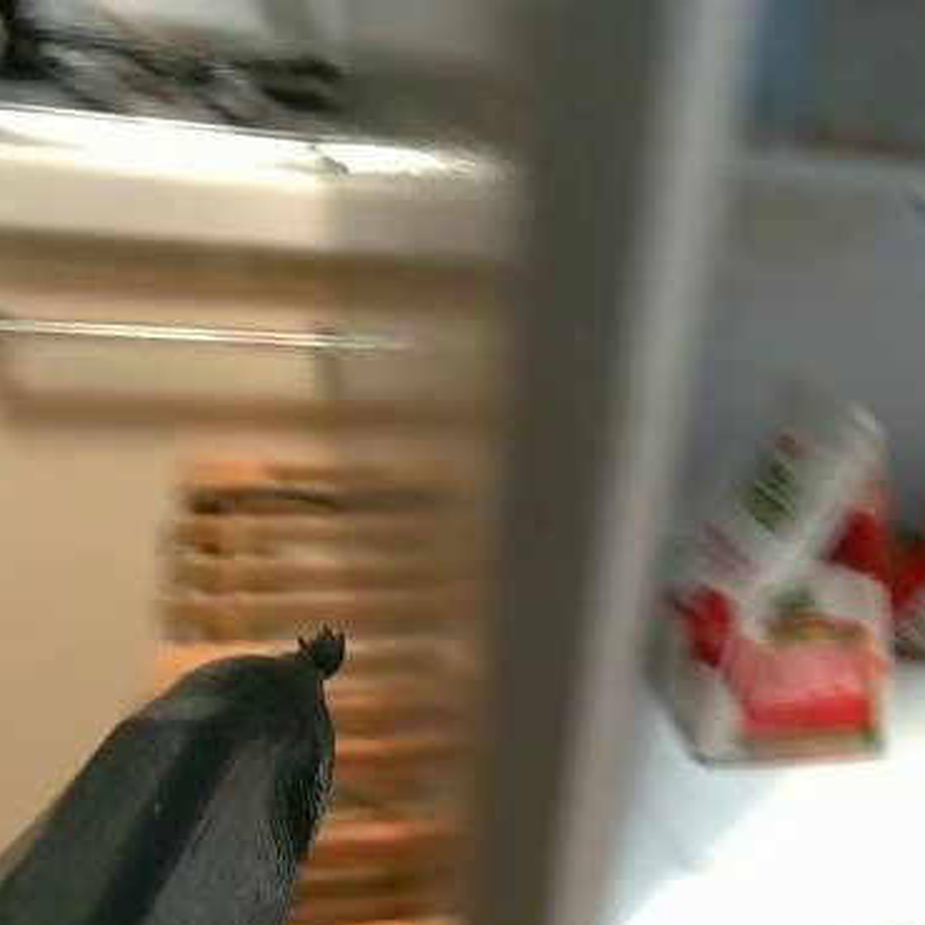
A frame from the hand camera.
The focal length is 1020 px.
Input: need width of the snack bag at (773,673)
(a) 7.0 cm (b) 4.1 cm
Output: a
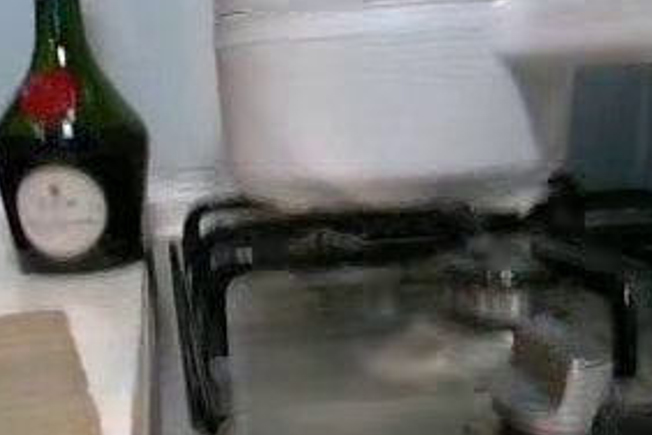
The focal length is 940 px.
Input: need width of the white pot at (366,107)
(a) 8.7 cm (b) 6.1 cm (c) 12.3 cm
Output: a
